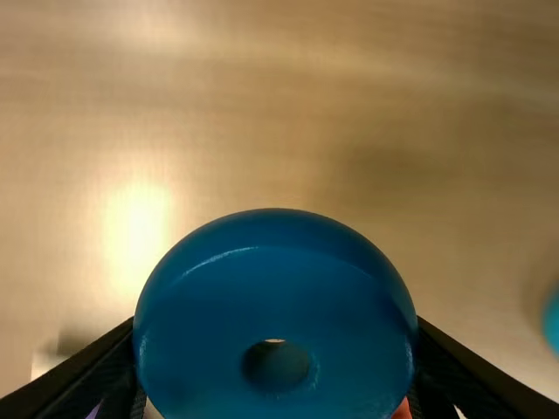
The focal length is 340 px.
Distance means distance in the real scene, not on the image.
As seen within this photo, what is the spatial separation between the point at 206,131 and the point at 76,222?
0.313ft

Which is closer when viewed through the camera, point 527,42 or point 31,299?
point 527,42

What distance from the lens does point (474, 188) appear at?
18.4 centimetres

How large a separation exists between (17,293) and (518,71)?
31.4cm

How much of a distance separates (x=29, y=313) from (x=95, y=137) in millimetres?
123

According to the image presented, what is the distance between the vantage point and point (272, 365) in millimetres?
82

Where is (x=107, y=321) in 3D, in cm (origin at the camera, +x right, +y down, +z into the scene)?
(-10.4, 7.0, 21.1)

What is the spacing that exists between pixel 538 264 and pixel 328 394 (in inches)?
7.04

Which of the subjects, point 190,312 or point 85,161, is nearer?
point 190,312

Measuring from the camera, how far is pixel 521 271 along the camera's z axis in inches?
7.56

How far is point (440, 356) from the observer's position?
6.7 centimetres

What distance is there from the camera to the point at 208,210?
0.634 feet

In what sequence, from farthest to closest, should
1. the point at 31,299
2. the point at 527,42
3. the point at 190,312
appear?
the point at 31,299 → the point at 527,42 → the point at 190,312

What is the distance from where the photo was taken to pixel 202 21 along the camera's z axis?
0.17 meters

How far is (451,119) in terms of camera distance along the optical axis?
0.580 ft

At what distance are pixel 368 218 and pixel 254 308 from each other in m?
0.13

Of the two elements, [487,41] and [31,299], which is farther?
[31,299]

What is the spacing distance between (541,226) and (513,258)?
2.3 centimetres

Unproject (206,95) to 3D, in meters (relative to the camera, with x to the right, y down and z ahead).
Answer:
(-0.036, -0.062, 0.180)

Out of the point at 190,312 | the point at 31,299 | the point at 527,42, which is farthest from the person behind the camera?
the point at 31,299

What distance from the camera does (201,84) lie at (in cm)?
17.9

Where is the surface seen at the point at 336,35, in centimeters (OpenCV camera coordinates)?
(3.2, -8.9, 17.1)

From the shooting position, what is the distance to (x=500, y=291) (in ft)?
0.64
